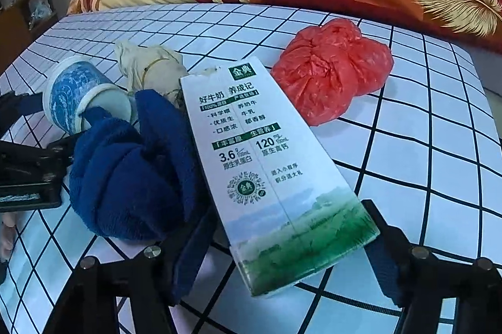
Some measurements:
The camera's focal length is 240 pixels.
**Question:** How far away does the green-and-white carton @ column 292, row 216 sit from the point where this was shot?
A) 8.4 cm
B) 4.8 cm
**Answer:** A

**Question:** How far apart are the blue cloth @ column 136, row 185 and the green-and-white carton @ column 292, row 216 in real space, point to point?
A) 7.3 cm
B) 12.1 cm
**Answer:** A

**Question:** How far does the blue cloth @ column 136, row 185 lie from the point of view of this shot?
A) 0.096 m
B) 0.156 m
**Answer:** A

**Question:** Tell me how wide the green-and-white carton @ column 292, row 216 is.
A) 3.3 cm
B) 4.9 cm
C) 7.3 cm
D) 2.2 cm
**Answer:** B

